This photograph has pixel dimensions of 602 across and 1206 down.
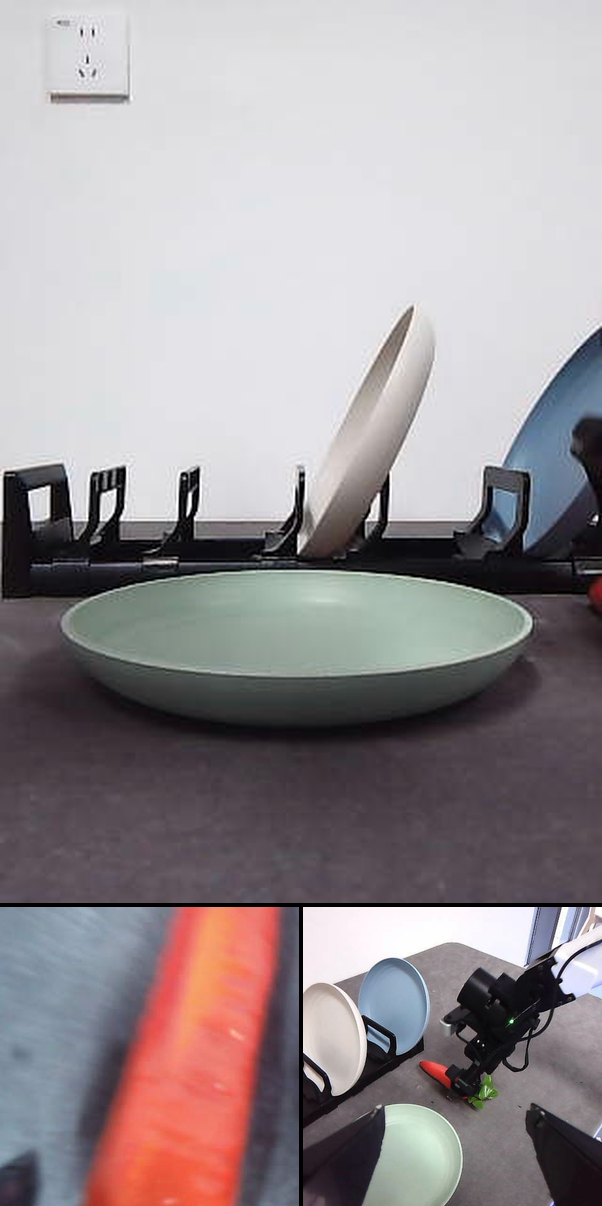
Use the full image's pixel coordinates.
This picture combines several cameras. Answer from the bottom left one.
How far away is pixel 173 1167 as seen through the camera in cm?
11.3

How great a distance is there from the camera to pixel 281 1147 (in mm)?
140

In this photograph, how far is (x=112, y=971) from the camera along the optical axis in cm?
15.3

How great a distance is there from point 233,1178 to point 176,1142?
0.018m

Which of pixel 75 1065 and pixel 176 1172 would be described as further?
pixel 75 1065

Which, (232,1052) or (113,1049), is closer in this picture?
(232,1052)

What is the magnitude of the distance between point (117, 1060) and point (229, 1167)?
52mm

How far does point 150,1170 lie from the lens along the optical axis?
112 millimetres

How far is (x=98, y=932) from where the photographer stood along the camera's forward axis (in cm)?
15.5

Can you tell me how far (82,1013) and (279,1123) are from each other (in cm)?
6.9

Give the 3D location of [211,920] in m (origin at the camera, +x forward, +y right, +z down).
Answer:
(0.125, 0.016, -0.035)

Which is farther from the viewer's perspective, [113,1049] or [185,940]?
[113,1049]

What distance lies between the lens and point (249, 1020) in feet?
0.403

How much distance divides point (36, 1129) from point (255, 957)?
3.31 inches

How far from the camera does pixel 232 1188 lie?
11.8 centimetres

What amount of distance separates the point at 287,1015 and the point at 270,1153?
0.041 metres

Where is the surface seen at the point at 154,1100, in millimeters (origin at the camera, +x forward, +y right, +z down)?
(117, 1, 10)

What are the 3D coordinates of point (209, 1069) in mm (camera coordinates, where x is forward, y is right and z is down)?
(118, 15, 3)

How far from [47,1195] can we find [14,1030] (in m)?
0.053

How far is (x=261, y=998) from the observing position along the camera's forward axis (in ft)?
0.411

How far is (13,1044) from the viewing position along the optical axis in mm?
158
